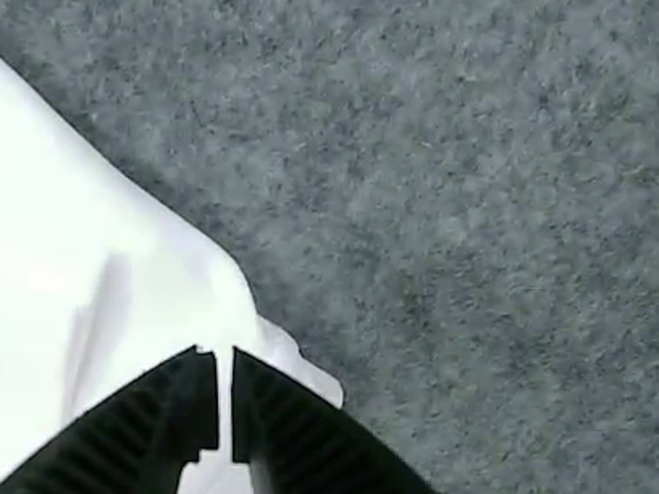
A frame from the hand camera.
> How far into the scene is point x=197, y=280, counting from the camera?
16.3 cm.
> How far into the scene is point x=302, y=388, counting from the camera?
12.1 cm.
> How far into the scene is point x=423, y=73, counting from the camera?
17.6 cm.
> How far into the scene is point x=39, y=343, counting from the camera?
16.1 cm.
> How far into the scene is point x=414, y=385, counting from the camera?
20.1 cm.
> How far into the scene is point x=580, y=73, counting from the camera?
18.5 cm.
